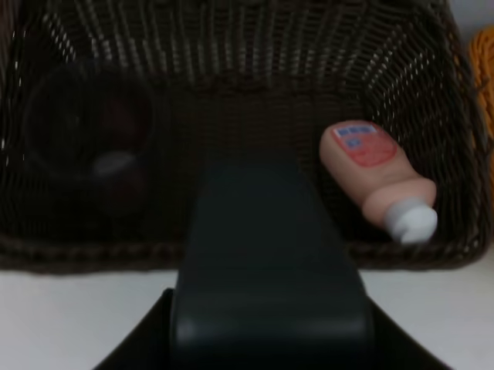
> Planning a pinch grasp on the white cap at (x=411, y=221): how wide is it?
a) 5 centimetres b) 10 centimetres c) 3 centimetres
c) 3 centimetres
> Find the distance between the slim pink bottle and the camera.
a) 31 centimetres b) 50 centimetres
a) 31 centimetres
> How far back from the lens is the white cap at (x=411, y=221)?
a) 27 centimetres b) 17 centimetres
a) 27 centimetres
